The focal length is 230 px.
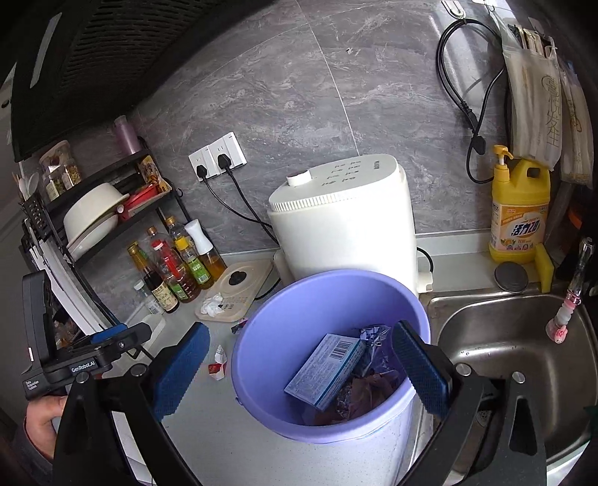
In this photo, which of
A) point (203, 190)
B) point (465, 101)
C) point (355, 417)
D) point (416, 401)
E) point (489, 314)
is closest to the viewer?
point (355, 417)

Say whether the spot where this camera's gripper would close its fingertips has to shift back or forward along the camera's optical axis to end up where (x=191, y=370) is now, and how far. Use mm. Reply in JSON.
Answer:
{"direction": "back", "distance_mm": 43}

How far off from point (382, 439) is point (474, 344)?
0.299 m

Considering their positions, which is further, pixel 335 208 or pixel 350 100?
pixel 350 100

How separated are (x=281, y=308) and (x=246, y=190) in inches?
15.12

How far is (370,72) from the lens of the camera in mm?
304

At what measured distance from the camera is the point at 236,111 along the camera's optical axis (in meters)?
0.437

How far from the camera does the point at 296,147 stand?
17.76 inches

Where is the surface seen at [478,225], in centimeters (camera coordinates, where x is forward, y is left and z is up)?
(39.0, -39.6, 6.7)

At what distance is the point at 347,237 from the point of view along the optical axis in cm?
26.6

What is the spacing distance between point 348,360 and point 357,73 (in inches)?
18.53

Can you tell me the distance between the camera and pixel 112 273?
55.9 centimetres

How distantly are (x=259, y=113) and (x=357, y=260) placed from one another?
0.383m

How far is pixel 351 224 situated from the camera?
0.256 metres

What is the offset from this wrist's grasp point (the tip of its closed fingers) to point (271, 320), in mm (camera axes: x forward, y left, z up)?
(141, 34, -41)

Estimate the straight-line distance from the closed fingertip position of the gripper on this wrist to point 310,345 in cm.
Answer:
20.6

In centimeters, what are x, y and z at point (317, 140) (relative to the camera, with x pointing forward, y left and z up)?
(42.7, -3.8, 23.7)

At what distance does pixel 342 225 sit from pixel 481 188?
350 mm

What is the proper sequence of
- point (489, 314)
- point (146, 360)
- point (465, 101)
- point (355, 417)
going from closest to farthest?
point (355, 417)
point (465, 101)
point (489, 314)
point (146, 360)

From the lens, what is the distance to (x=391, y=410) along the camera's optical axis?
0.123 metres

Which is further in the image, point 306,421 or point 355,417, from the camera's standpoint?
point 306,421

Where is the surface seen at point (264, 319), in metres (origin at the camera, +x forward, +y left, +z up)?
(0.264, 0.041, -0.074)

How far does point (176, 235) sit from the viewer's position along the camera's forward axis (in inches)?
25.55

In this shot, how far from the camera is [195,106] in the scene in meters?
0.451

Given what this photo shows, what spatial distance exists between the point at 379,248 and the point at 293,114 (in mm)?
333

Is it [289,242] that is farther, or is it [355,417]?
[289,242]

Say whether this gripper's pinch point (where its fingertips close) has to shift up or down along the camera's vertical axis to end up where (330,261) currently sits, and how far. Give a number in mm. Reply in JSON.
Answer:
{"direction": "up", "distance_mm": 31}
